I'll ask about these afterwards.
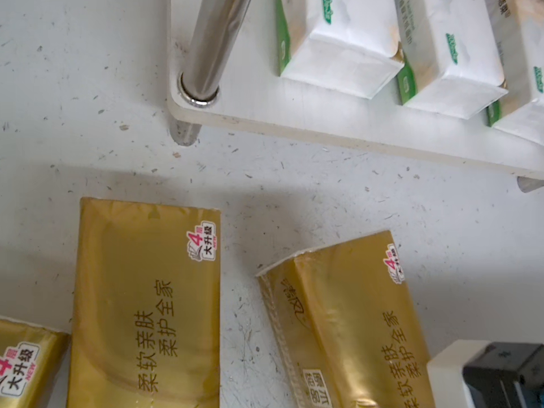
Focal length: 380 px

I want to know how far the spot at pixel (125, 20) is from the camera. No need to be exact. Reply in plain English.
The spot at pixel (125, 20) sits 353 millimeters from the camera.
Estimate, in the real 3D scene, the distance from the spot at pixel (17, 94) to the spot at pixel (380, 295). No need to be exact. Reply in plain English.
The spot at pixel (17, 94) and the spot at pixel (380, 295) are 296 millimeters apart.
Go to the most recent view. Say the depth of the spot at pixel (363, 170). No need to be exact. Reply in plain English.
The camera is separated from the spot at pixel (363, 170) by 407 millimeters.
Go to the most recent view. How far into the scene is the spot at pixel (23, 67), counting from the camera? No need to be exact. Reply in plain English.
The spot at pixel (23, 67) lies at roughly 305 millimeters from the camera.
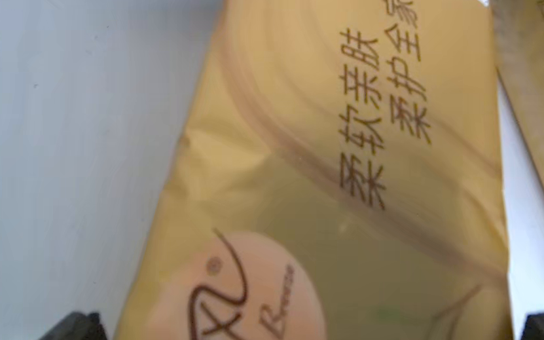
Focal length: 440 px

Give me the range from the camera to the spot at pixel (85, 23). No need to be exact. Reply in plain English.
The spot at pixel (85, 23) is at a depth of 173 millimeters.
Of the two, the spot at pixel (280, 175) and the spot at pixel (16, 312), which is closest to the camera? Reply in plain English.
Out of the spot at pixel (280, 175) and the spot at pixel (16, 312), closest to the camera is the spot at pixel (280, 175).
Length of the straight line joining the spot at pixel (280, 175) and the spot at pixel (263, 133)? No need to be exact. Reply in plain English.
The segment joining the spot at pixel (280, 175) and the spot at pixel (263, 133) has a length of 9 millimeters.
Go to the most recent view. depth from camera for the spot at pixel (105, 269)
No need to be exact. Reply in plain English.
Along the camera's viewing axis, the spot at pixel (105, 269) is 149 millimeters out.
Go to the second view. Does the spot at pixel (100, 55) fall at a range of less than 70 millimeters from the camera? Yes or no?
no
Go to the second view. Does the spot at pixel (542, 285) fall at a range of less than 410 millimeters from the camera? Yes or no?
yes
